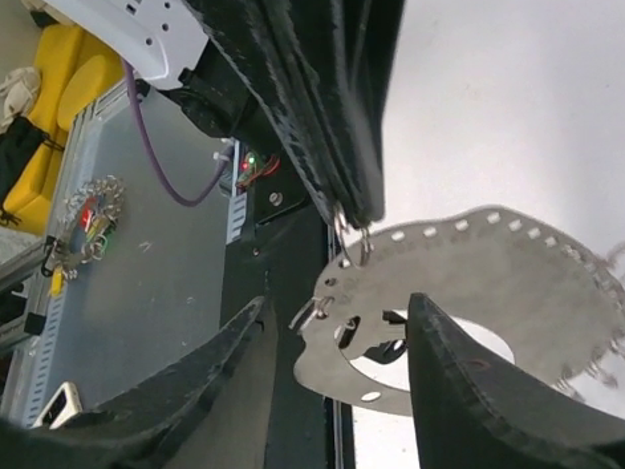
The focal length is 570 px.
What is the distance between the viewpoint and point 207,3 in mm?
130

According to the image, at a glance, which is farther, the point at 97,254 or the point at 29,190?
the point at 29,190

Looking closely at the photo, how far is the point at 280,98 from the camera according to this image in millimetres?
141

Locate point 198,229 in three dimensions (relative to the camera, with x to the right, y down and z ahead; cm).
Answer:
(-12.8, -0.6, 65.7)

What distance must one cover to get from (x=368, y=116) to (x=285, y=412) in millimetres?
355

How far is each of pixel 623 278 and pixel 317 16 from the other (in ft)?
0.94

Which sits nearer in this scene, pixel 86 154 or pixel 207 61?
pixel 207 61

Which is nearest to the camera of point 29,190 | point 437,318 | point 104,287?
point 437,318

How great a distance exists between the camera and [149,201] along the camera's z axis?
0.76m

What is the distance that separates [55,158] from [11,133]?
26.6cm

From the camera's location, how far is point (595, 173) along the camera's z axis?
37.0cm

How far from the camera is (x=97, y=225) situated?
0.81 meters

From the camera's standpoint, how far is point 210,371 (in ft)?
0.31

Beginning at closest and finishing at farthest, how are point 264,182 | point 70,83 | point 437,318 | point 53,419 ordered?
1. point 437,318
2. point 264,182
3. point 53,419
4. point 70,83

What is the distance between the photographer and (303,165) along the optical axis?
150mm

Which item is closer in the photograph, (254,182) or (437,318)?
(437,318)

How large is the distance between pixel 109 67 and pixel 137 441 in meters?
2.60

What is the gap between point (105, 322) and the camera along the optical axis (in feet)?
2.35

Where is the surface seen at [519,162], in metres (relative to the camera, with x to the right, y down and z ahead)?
(0.152, -0.053, 0.412)

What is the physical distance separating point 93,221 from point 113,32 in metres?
0.39

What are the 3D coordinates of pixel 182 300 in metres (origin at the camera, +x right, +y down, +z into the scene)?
(-0.139, 0.071, 0.622)

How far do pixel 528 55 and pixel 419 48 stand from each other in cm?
11.6

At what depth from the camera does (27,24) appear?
117.79 inches
